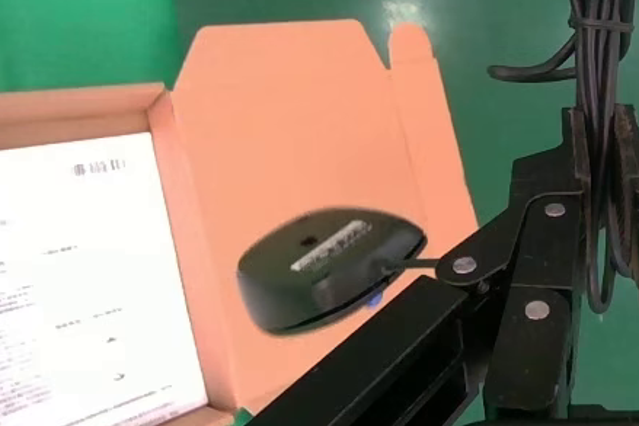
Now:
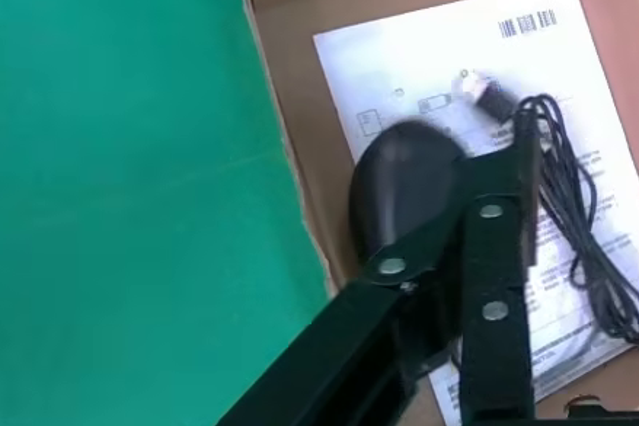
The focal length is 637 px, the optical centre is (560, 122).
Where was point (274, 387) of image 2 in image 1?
on the gripper
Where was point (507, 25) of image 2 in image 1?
[78, 168]
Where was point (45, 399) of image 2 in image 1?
out of view
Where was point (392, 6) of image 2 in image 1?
out of view
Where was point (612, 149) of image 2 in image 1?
[160, 264]
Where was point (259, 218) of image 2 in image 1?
out of view
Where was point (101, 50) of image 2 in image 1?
out of view
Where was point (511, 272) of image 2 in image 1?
on the gripper
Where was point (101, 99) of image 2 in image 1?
out of view
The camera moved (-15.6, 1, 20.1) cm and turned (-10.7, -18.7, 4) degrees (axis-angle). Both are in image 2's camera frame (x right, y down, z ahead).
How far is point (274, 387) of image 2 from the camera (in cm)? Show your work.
Match in image 1: it moves with the camera, so can't triangulate
Depth ≈ 7.4 cm
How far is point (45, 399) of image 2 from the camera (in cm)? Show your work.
Match in image 1: out of view, so can't triangulate
Depth ≈ 24.2 cm
